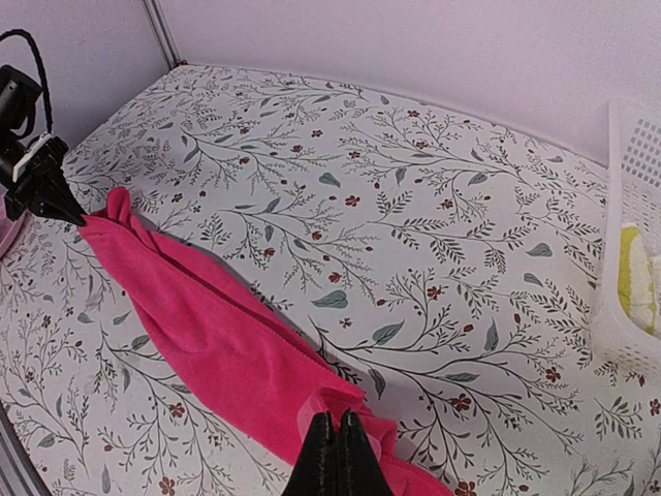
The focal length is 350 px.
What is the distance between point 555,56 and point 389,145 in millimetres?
260

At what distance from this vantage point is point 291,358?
28.6 cm

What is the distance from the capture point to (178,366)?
0.295 metres

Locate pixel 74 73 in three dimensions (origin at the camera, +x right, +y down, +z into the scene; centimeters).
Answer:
(-56.3, -37.5, 56.3)

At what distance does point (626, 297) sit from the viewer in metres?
0.237

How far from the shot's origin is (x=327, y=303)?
32.7 centimetres

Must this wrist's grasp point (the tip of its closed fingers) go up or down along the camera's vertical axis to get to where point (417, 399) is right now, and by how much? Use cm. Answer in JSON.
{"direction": "down", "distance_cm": 7.4}

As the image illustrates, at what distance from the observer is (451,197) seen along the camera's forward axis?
384mm

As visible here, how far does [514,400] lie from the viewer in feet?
0.820

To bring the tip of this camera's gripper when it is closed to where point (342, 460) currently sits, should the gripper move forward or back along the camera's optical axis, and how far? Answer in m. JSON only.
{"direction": "back", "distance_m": 0.020}

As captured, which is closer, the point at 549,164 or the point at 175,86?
the point at 549,164

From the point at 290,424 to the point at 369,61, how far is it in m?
0.522

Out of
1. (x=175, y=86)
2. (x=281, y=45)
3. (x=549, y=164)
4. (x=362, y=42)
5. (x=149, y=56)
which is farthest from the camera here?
(x=149, y=56)

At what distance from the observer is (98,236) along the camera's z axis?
38.5 centimetres

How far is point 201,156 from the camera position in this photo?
48.5 cm

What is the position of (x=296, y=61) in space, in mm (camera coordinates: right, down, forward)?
(-66, -343, 594)

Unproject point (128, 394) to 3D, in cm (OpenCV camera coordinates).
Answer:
(-20.2, 14.8, 28.8)

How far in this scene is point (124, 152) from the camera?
1.749 ft

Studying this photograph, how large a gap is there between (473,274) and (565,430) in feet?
0.570

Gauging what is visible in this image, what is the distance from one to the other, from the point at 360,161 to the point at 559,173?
0.266m

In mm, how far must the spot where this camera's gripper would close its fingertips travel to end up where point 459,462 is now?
205

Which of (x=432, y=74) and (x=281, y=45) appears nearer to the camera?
(x=432, y=74)

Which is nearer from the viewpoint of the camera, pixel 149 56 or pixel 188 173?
pixel 188 173

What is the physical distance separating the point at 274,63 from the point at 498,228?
20.58 inches

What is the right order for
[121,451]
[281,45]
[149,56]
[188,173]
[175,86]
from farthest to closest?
[149,56]
[175,86]
[281,45]
[188,173]
[121,451]

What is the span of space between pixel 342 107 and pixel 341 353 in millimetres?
372

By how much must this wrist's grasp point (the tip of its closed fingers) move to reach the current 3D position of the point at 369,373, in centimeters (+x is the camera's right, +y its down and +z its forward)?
(3.0, 5.6, 19.0)
